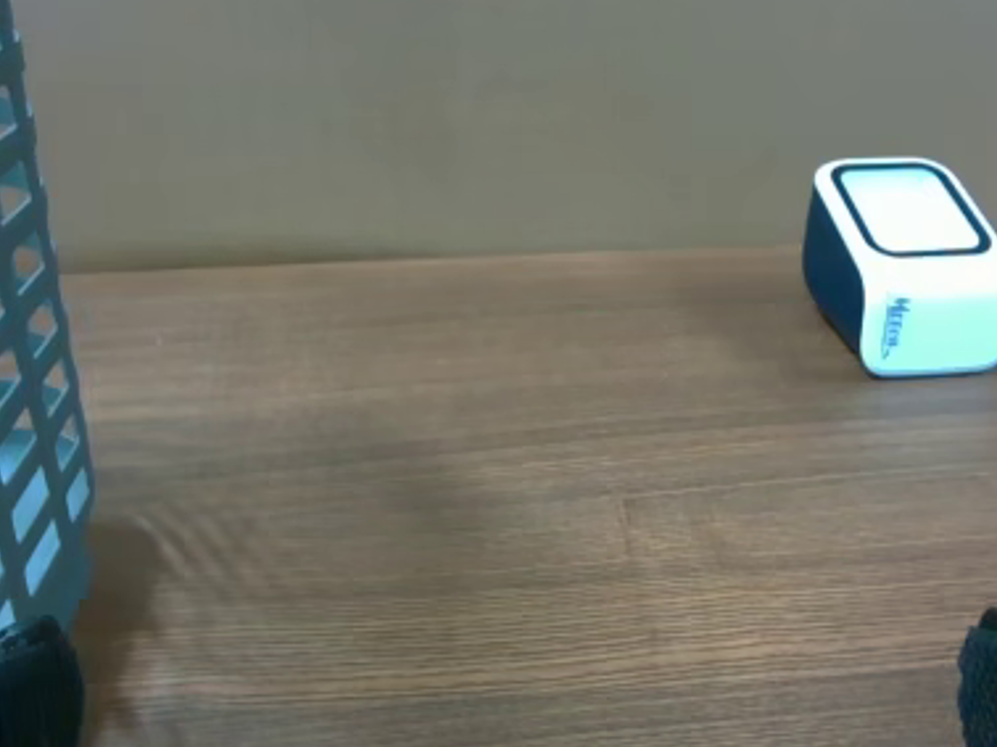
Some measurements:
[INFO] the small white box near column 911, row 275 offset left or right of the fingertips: Right 20 cm.
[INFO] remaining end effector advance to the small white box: 35 cm.
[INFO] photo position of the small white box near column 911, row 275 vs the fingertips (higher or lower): Higher.
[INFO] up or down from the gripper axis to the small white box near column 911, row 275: Down.
